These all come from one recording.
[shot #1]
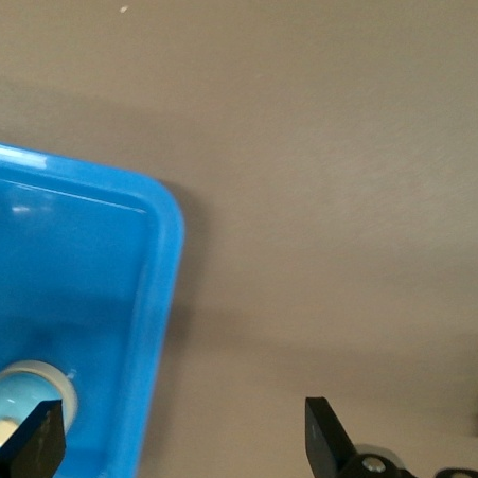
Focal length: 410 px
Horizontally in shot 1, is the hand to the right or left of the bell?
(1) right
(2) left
1
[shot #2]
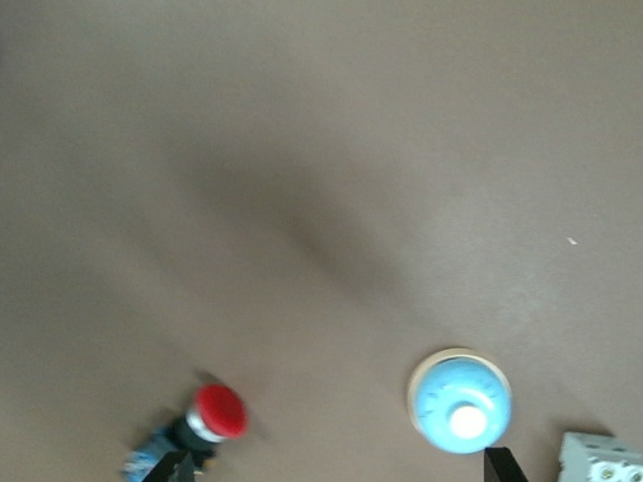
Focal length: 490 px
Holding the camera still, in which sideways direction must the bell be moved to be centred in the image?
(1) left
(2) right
1
